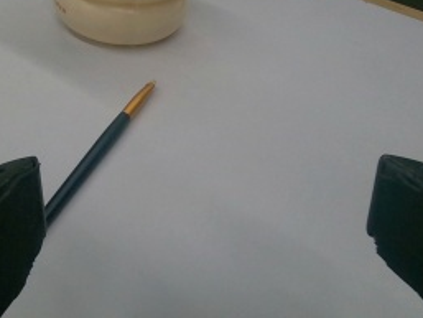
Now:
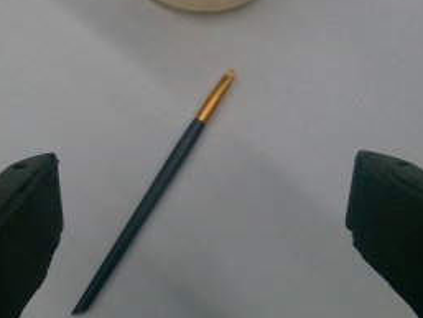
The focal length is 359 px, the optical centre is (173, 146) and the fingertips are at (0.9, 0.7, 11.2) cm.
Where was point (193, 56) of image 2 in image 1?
[118, 74]
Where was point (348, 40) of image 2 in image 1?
[252, 65]
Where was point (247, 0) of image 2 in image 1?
[163, 37]
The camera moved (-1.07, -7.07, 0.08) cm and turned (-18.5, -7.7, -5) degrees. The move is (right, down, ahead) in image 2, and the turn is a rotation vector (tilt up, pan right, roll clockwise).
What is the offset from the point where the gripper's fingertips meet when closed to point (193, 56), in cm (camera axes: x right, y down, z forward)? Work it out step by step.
In image 1: (118, 74)
Lens distortion: small
Corrected for the turn = (118, 74) rotated by (18.5, 7.7, 5) degrees = (176, -61)
Shift in y = -61 − 56 = -117 px
Pixels from centre = -61 − 146 = -207 px
Depth = (focal length × move down − pixels from centre × move ahead) / shift = (359 × (-7.07) − (-207) × 0.08) / (-117) = (-2538.13 − (-16.56)) / (-117) = -2521.57 / (-117) = 21.6 cm
Right of the camera = (x − centre x) × depth / focal length = (193 − 173) × 21.6 / 359 = 1.2 cm
Down from the camera = (y − centre y) × depth / focal length = (56 − 146) × 21.6 / 359 = -5.4 cm
From the fingertips = (right, down, depth) − fingertips = (1.2, -5.4, 21.6) − (0.9, 0.7, 11.2) = (0.3, -6.1, 10.4) cm
Is that point where the fingertips would close? no
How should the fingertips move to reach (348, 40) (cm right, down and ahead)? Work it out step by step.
In image 1: (252, 65)
Lens distortion: small
Corrected for the turn = (252, 65) rotated by (18.5, 7.7, 5) degrees = (334, -67)
Shift in y = -67 − 40 = -107 px
Pixels from centre = -67 − 146 = -213 px
Depth = (focal length × move down − pixels from centre × move ahead) / shift = (359 × (-7.07) − (-213) × 0.08) / (-107) = (-2538.13 − (-17.04)) / (-107) = -2521.09 / (-107) = 23.6 cm
Right of the camera = (x − centre x) × depth / focal length = (348 − 173) × 23.6 / 359 = 11.5 cm
Down from the camera = (y − centre y) × depth / focal length = (40 − 146) × 23.6 / 359 = -7.0 cm
From the fingertips = (right, down, depth) − fingertips = (11.5, -7.0, 23.6) − (0.9, 0.7, 11.2) = (10.6, -7.7, 12.4) cm
Is that point where the fingertips would close? no
